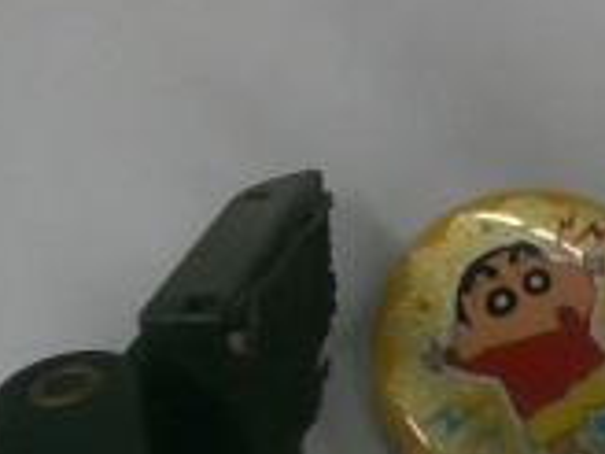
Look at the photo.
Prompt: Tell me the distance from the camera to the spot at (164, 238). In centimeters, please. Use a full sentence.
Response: Relative to the camera, the spot at (164, 238) sits at a depth of 12 cm.

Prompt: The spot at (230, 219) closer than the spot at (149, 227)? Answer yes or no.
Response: yes

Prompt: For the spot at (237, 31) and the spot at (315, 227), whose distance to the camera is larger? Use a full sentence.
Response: Comparing the spot at (237, 31) with the spot at (315, 227), the object at greater depth is the spot at (237, 31).

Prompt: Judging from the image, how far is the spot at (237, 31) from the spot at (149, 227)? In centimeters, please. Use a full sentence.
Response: The straight-line distance between the spot at (237, 31) and the spot at (149, 227) is 4 cm.

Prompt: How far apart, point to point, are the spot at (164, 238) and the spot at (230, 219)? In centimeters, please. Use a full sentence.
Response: The distance of the spot at (164, 238) from the spot at (230, 219) is about 4 cm.

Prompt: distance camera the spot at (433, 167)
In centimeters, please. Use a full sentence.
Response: The distance between the lens and the spot at (433, 167) is 12 cm.

